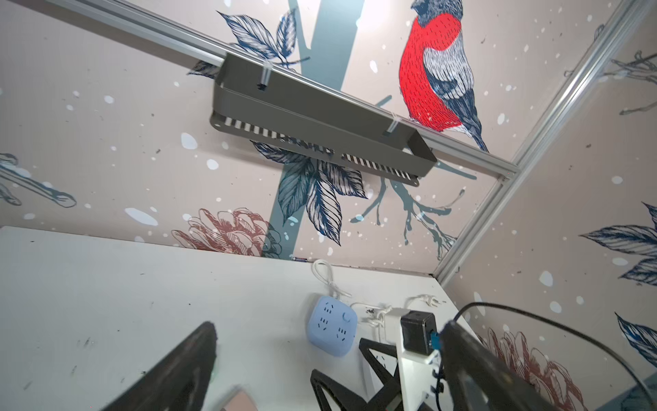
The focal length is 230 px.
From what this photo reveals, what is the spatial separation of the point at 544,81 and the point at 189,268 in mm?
968

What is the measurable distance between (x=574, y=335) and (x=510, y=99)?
1.777 ft

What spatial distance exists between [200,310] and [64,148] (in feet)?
1.25

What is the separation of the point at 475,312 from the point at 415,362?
66.1cm

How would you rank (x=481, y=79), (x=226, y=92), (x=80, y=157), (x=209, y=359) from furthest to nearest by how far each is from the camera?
(x=481, y=79)
(x=80, y=157)
(x=226, y=92)
(x=209, y=359)

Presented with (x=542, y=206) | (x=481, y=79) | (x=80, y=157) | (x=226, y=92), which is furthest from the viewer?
(x=542, y=206)

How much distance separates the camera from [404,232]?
74.8 cm

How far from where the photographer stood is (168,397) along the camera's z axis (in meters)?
0.07

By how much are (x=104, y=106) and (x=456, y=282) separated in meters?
1.05

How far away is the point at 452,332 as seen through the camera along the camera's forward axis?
0.09 m

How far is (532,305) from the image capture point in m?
0.60

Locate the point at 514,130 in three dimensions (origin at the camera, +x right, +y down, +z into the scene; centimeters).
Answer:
(52.3, -18.3, 64.4)

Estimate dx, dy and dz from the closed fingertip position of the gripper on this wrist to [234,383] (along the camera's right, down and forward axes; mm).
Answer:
(-149, 226, 279)

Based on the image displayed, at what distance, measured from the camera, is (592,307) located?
0.50 metres

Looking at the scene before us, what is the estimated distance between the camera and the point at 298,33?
0.44 metres

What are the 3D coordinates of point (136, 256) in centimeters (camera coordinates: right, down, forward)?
(-40.6, 11.2, 49.2)

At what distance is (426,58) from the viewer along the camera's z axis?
512 millimetres

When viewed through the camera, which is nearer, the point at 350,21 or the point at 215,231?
the point at 350,21

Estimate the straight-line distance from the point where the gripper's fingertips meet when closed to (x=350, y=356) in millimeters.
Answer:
463

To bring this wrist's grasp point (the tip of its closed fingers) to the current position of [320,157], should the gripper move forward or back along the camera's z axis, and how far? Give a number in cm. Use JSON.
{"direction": "forward", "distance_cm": 29.5}

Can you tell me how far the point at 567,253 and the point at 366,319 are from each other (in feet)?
1.65

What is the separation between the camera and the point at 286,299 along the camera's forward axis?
54.0 centimetres

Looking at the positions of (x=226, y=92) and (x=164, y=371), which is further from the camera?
(x=226, y=92)

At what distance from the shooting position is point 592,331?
493mm

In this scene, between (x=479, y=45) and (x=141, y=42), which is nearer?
(x=141, y=42)

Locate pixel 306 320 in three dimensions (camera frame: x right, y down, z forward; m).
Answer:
(-0.046, 0.249, 0.511)

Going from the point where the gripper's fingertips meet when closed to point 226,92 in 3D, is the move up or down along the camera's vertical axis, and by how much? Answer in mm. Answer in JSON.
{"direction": "up", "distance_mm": 185}
